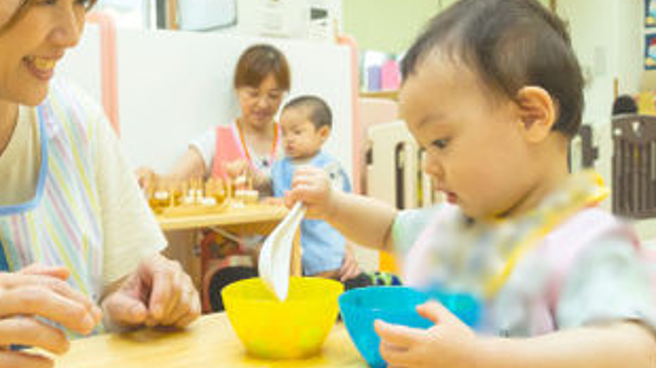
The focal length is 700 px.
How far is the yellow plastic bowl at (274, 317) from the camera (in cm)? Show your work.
Edges: (224, 311), (339, 311)
Physical size ≈ 11.6 cm
Apparent size = 339 − 224 = 115 px
Distance = focal length × physical size / apparent size = 700 × 11.6 / 115 = 70.6 cm
